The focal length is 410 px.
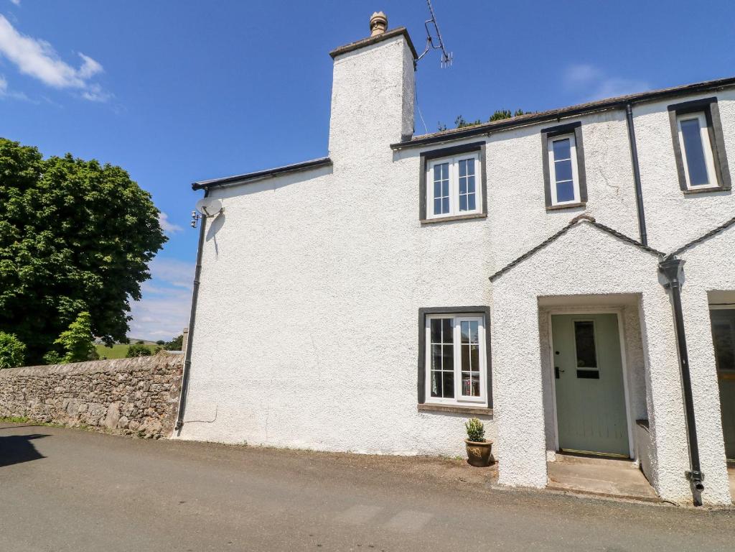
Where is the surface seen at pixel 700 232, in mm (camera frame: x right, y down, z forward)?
(5211, -680, 6418)

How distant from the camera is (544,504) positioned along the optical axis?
16.5 feet

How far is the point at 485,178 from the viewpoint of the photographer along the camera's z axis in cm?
800

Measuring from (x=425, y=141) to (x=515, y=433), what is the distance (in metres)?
5.79

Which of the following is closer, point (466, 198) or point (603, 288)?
point (603, 288)

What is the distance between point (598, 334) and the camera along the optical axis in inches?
280

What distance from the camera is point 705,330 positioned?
17.0 feet

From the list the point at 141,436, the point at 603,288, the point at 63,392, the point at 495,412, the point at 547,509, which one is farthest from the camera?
the point at 63,392

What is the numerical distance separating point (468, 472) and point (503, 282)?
3032mm

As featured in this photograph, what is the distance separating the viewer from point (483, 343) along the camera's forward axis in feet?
24.2

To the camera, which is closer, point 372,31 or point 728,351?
point 728,351

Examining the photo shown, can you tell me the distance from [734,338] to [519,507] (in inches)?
182

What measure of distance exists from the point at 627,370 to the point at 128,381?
37.6 feet

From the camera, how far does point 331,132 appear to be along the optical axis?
9844mm

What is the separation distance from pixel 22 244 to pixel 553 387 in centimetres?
1948

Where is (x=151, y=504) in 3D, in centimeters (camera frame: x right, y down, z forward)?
(-277, 292, 524)

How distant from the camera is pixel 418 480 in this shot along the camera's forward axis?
20.3 ft

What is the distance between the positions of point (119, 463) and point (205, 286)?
4.36m

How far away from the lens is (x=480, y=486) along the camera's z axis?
5785 mm

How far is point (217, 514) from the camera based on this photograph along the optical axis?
489 centimetres

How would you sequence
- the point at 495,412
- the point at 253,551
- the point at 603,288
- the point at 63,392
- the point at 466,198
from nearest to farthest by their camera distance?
the point at 253,551
the point at 603,288
the point at 495,412
the point at 466,198
the point at 63,392

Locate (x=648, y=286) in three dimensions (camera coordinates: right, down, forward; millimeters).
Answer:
(3825, 142, 5578)
